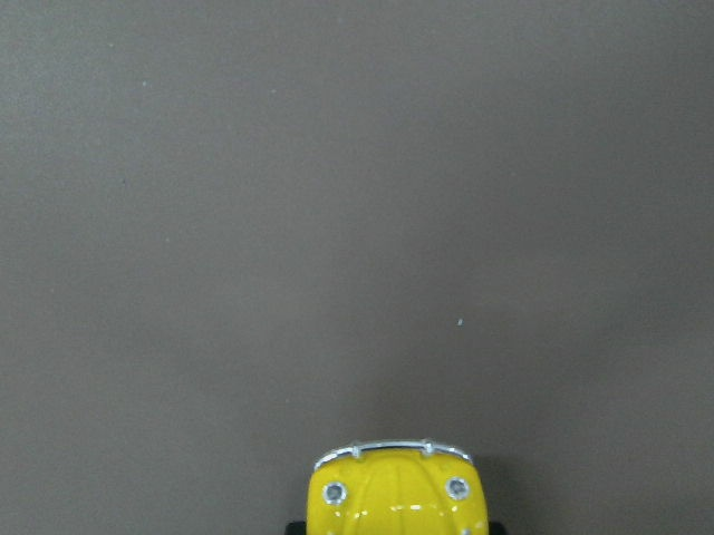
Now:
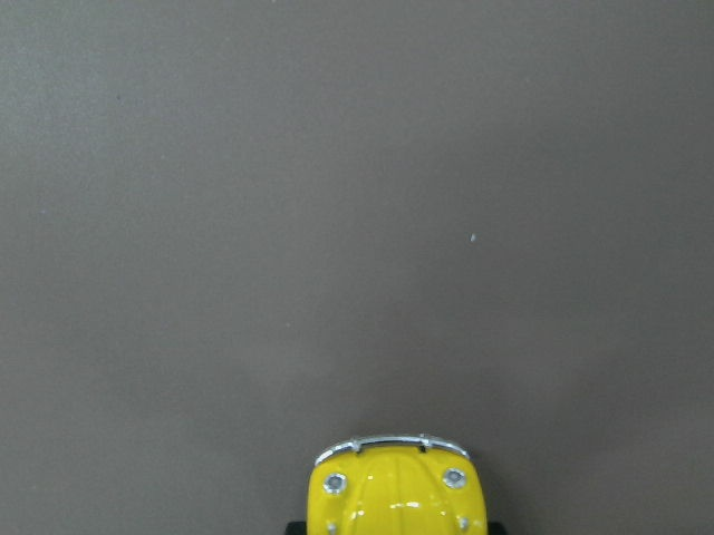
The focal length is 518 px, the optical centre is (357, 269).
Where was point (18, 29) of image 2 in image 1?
[65, 143]
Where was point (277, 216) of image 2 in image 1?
[319, 330]
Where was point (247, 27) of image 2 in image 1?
[290, 145]
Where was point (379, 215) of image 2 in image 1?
[417, 329]
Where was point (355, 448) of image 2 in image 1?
moved
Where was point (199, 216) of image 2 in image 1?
[244, 329]
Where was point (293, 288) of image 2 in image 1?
[335, 398]
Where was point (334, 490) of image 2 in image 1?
moved
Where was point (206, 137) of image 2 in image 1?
[251, 252]
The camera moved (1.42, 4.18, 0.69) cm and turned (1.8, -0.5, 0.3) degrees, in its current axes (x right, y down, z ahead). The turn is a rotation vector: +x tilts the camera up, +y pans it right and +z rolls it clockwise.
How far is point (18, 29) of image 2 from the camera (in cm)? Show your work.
In image 1: (65, 143)
Lens distortion: small
Corrected for the turn = (65, 143) rotated by (-1.8, 0.5, -0.3) degrees = (72, 162)
Parallax in y = 162 − 29 = 133 px
Pixels from centre = 162 − 269 = -107 px
Depth = (focal length × move down − pixels from centre × move ahead) / parallax = (518 × 4.18 − (-107) × 0.69) / 133 = (2165.24 − (-73.83)) / 133 = 2239.07 / 133 = 16.8 cm
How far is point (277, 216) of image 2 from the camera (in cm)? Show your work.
In image 1: (319, 330)
Lens distortion: small
Corrected for the turn = (319, 330) rotated by (-1.8, 0.5, -0.3) degrees = (324, 347)
Parallax in y = 347 − 216 = 131 px
Pixels from centre = 347 − 269 = 78 px
Depth = (focal length × move down − pixels from centre × move ahead) / parallax = (518 × 4.18 − 78 × 0.69) / 131 = (2165.24 − 53.82) / 131 = 2111.42 / 131 = 16.1 cm
